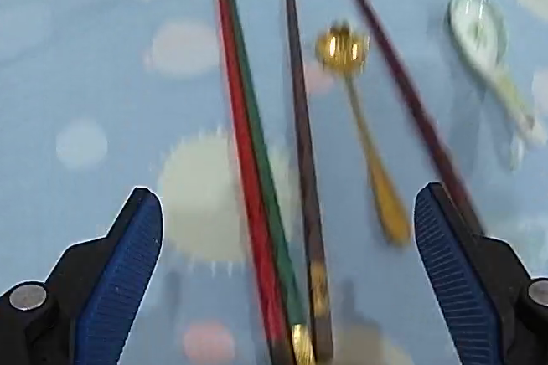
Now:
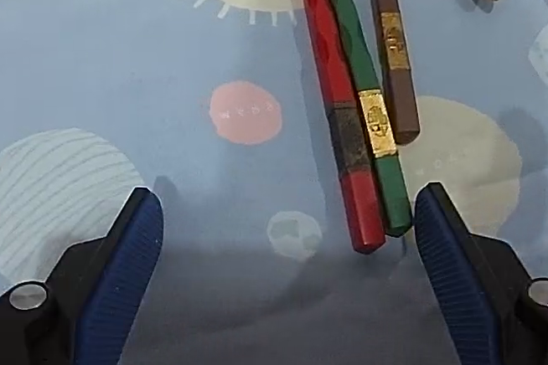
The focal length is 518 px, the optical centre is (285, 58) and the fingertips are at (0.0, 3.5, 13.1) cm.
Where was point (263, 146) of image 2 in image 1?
out of view
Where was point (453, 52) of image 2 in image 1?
[367, 292]
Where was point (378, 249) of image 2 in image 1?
out of view
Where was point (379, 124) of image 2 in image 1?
[305, 351]
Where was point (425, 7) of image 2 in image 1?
[348, 251]
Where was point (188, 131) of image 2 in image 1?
[169, 358]
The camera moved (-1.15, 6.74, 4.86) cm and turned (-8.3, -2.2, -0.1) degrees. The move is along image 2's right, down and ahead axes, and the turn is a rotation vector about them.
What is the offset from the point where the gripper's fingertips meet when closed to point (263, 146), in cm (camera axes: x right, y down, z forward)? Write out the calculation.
In image 1: out of view, so can't triangulate
Depth ≈ 13.6 cm
Right of the camera = (x - centre x) · depth / focal length = (263 - 285) · 13.6 / 518 = -0.6 cm
Down from the camera = (y - centre y) · depth / focal length = (146 - 58) · 13.6 / 518 = 2.3 cm
Offset = (right, down, depth) - fingertips = (-0.6, 2.3, 13.6) - (0.0, 3.5, 13.1) = (-0.6, -1.2, 0.5) cm
Between the fingers? maybe
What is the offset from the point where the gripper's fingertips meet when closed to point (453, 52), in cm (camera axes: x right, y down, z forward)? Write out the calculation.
In image 1: (367, 292)
Lens distortion: too large to triangulate
Depth ≈ 15.7 cm
Right of the camera ≈ 5.3 cm
Down from the camera ≈ -0.2 cm
Offset = (right, down, depth) - fingertips = (5.3, -0.2, 15.7) - (0.0, 3.5, 13.1) = (5.3, -3.7, 2.6) cm
Between the fingers? no
